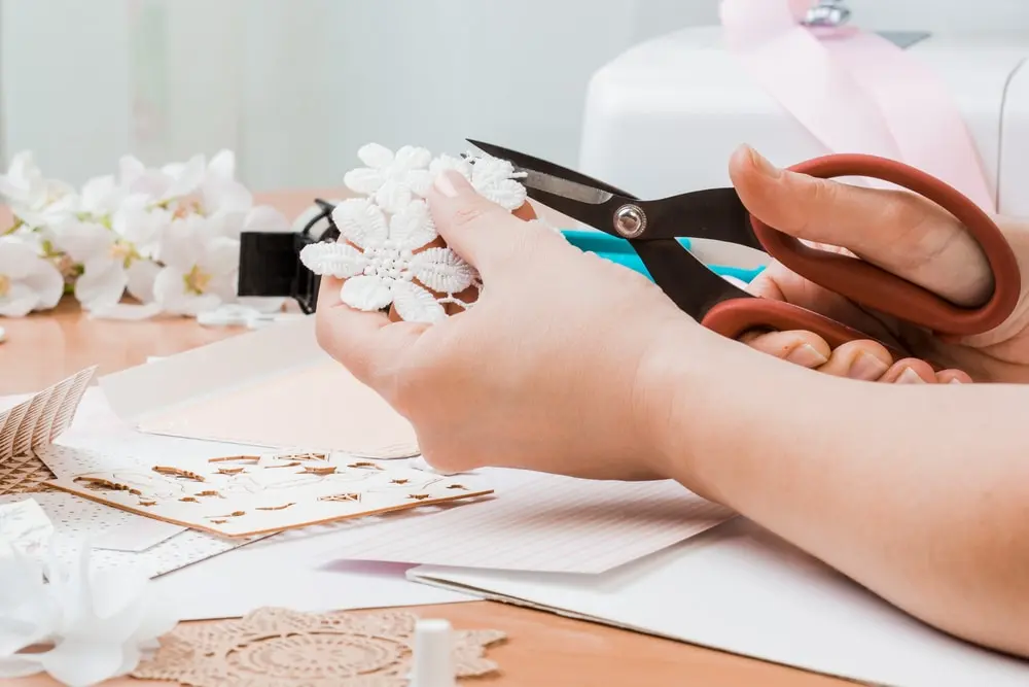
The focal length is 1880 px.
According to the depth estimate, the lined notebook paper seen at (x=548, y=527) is 56 cm from the camera.
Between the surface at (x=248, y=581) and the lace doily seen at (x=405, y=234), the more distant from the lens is the lace doily seen at (x=405, y=234).
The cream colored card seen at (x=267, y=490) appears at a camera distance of 59 cm.
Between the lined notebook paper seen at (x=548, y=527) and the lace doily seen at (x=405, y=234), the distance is 11 cm.
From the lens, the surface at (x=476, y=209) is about 60 cm away.
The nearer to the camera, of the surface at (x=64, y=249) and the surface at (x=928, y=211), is the surface at (x=928, y=211).
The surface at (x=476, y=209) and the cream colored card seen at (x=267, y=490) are 11 cm apart.
